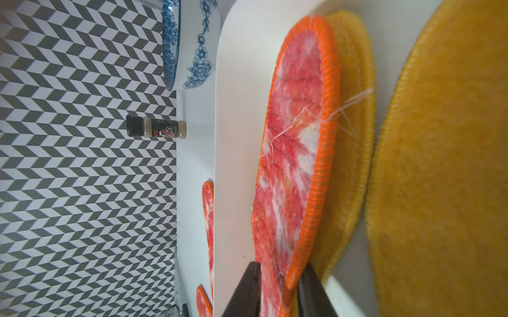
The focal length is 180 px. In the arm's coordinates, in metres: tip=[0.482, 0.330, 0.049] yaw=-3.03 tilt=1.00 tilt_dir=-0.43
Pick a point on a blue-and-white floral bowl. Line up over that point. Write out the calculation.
Blue-and-white floral bowl: pixel (191, 18)
Where the gripper would land: (271, 264)
Offset right in the picture: about -0.085 m
Offset up in the picture: about 0.166 m
Picture right, in the arm's axes = (cos(yaw), sin(yaw)) = (cos(-3.03), sin(-3.03)) = (-0.994, -0.111)
Picture up, in the arm's axes = (-sin(yaw), cos(yaw)) = (0.111, -0.994)
Move = offset right * picture right + offset up * picture up = -0.085 * (-0.994, -0.111) + 0.166 * (0.111, -0.994) = (0.103, -0.156) m
Goal = tip + move = (0.482, 0.330) + (0.103, -0.156) = (0.585, 0.174) m
Length of the move = sqrt(0.103^2 + (-0.156)^2) = 0.187 m
Already lined up (within 0.02 m)? 0.187 >= 0.02, so no
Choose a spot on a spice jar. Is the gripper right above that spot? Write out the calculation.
Spice jar: pixel (147, 127)
Where the gripper would land: (271, 264)
Offset right in the picture: about -0.351 m
Offset up in the picture: about 0.116 m
Picture right, in the arm's axes = (cos(yaw), sin(yaw)) = (cos(-3.03), sin(-3.03)) = (-0.994, -0.111)
Picture up, in the arm's axes = (-sin(yaw), cos(yaw)) = (0.111, -0.994)
Move = offset right * picture right + offset up * picture up = -0.351 * (-0.994, -0.111) + 0.116 * (0.111, -0.994) = (0.362, -0.076) m
Goal = tip + move = (0.482, 0.330) + (0.362, -0.076) = (0.844, 0.254) m
Length of the move = sqrt(0.362^2 + (-0.076)^2) = 0.370 m
Lined up (within 0.02 m)? 0.370 >= 0.02, so no
